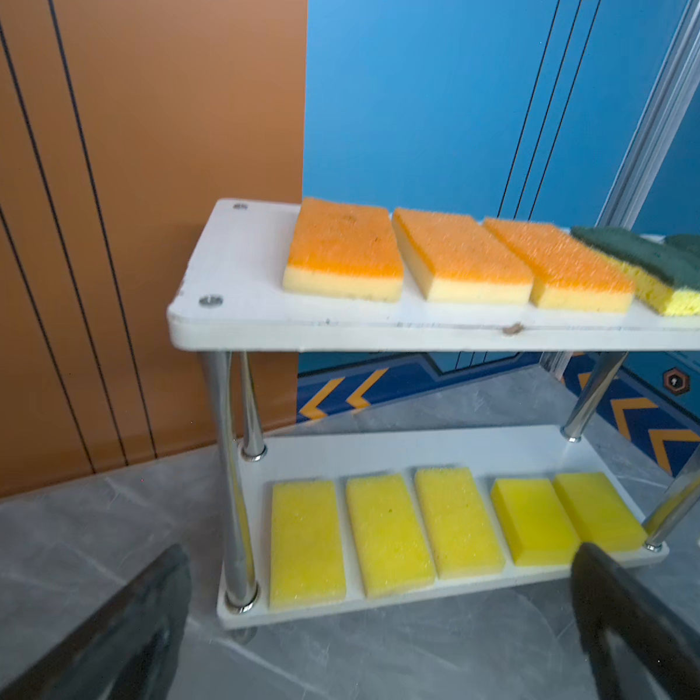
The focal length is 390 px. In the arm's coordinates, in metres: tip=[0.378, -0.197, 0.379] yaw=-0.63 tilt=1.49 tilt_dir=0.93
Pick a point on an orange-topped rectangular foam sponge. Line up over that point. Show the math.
Orange-topped rectangular foam sponge: at (344, 256)
Going straight down, the gripper lands: below the picture
Offset right in the picture ~ -0.022 m
Offset up in the picture ~ 0.169 m
Picture right, in the arm's axes = (cos(yaw), sin(yaw)) = (cos(-0.63), sin(-0.63)) = (0.808, -0.589)
Picture up, in the arm's axes = (-sin(yaw), cos(yaw)) = (0.589, 0.808)
Move = offset right * picture right + offset up * picture up = -0.022 * (0.808, -0.589) + 0.169 * (0.589, 0.808) = (0.082, 0.150) m
Target = tip + move = (0.378, -0.197) + (0.082, 0.150) = (0.460, -0.047) m
Distance to move = sqrt(0.082**2 + 0.150**2) = 0.171 m
Lined up before the move (within 0.02 m)? 0.171 >= 0.02, so no
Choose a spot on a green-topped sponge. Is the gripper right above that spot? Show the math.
Green-topped sponge: at (682, 285)
Going straight down, the gripper lands: below the picture
Offset right in the picture ~ 0.207 m
Offset up in the picture ~ 0.191 m
Picture right, in the arm's axes = (cos(yaw), sin(yaw)) = (cos(-0.63), sin(-0.63)) = (0.808, -0.589)
Picture up, in the arm's axes = (-sin(yaw), cos(yaw)) = (0.589, 0.808)
Move = offset right * picture right + offset up * picture up = 0.207 * (0.808, -0.589) + 0.191 * (0.589, 0.808) = (0.280, 0.032) m
Target = tip + move = (0.378, -0.197) + (0.280, 0.032) = (0.658, -0.165) m
Distance to move = sqrt(0.280**2 + 0.032**2) = 0.282 m
Lined up (within 0.02 m)? 0.282 >= 0.02, so no
